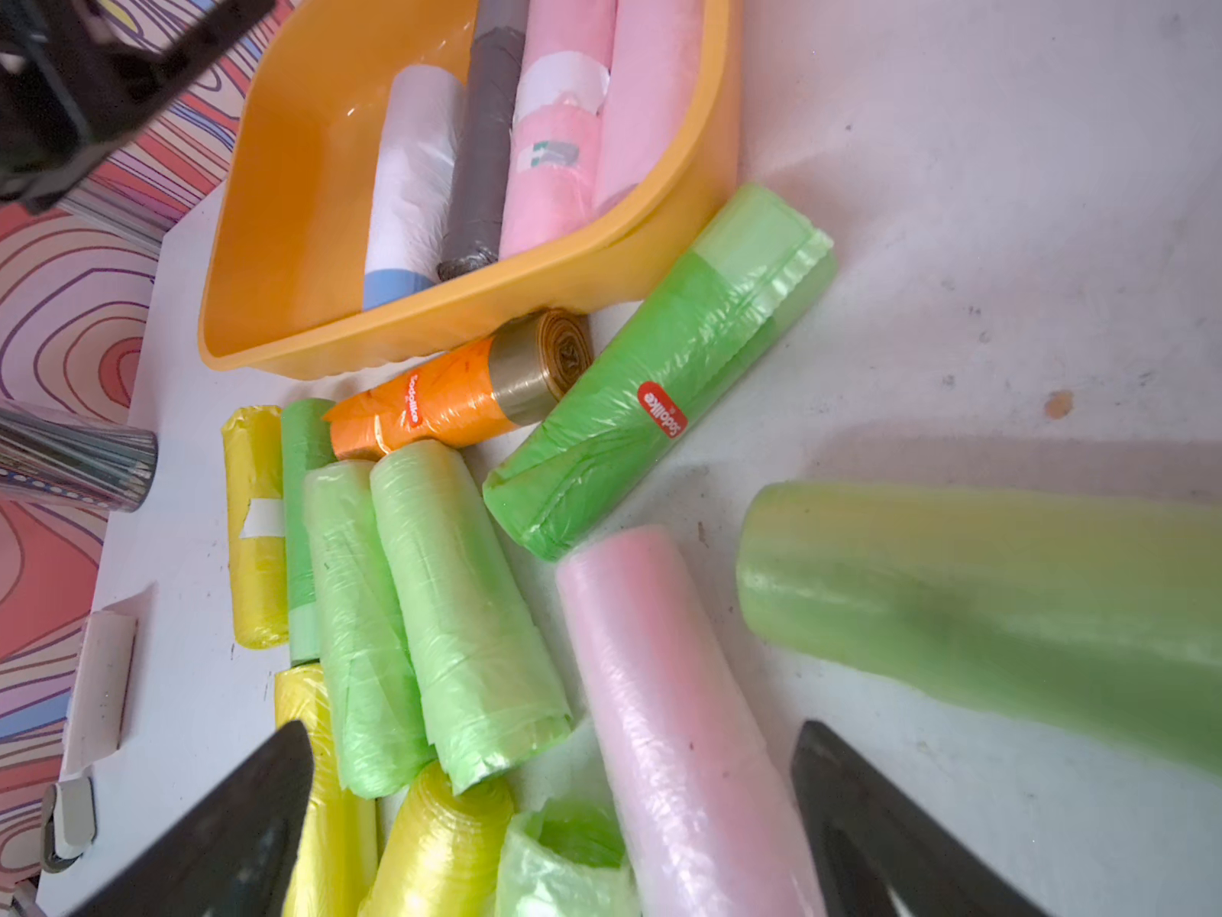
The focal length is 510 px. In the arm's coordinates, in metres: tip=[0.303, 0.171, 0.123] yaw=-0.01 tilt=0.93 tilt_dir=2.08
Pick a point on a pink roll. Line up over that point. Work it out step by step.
Pink roll: at (667, 700)
Spot straight below the gripper: (695, 706)
Gap right in the image ~ -0.007 m
Gap up in the image ~ 0.001 m
Image right, in the arm's axes = (cos(yaw), sin(yaw)) = (cos(-0.01), sin(-0.01)) = (1.000, -0.010)
Image up, in the arm's axes = (-sin(yaw), cos(yaw)) = (0.010, 1.000)
Move = gap right * image right + gap up * image up = -0.007 * (1.000, -0.010) + 0.001 * (0.010, 1.000) = (-0.007, 0.001) m
New position = tip + move = (0.303, 0.171) + (-0.007, 0.001) = (0.296, 0.172) m
Length of the move = sqrt((-0.007)**2 + 0.001**2) = 0.007 m
Lined up already (within 0.02 m)? 0.007 < 0.02, so yes
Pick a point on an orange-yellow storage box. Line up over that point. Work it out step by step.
Orange-yellow storage box: at (286, 199)
Spot straight below the gripper: (695, 706)
Gap right in the image ~ -0.296 m
Gap up in the image ~ 0.319 m
Image right, in the arm's axes = (cos(yaw), sin(yaw)) = (cos(-0.01), sin(-0.01)) = (1.000, -0.010)
Image up, in the arm's axes = (-sin(yaw), cos(yaw)) = (0.010, 1.000)
Move = gap right * image right + gap up * image up = -0.296 * (1.000, -0.010) + 0.319 * (0.010, 1.000) = (-0.293, 0.322) m
New position = tip + move = (0.303, 0.171) + (-0.293, 0.322) = (0.010, 0.493) m
Length of the move = sqrt((-0.293)**2 + 0.322**2) = 0.435 m
Lined up already (within 0.02 m)? 0.435 >= 0.02, so no
